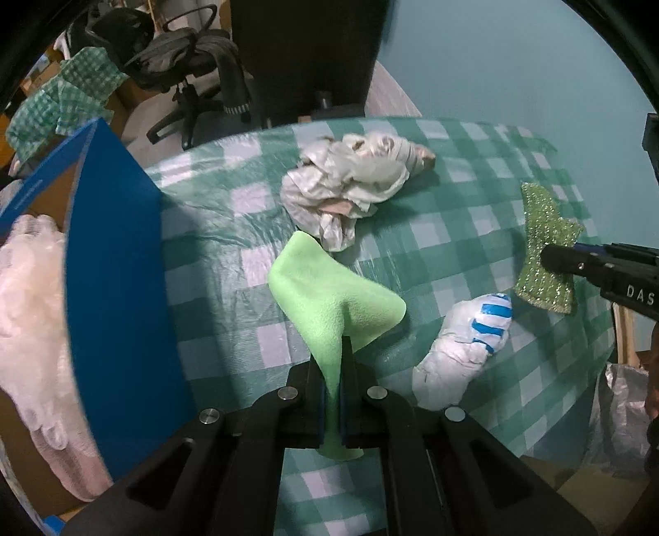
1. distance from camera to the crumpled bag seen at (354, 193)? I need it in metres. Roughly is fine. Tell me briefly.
The crumpled bag seen at (354, 193) sits about 0.17 meters away.
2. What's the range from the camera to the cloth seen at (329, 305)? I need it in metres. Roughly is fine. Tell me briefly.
I'd estimate 0.11 meters.
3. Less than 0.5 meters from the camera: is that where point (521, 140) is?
Yep.
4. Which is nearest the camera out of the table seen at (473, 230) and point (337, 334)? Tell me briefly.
point (337, 334)
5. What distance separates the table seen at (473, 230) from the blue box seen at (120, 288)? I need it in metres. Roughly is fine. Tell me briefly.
0.28 meters
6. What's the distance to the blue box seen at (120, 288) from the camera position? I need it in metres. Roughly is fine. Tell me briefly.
About 0.11 meters from the camera.
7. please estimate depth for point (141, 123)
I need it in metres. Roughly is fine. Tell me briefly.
Its depth is about 1.08 meters.
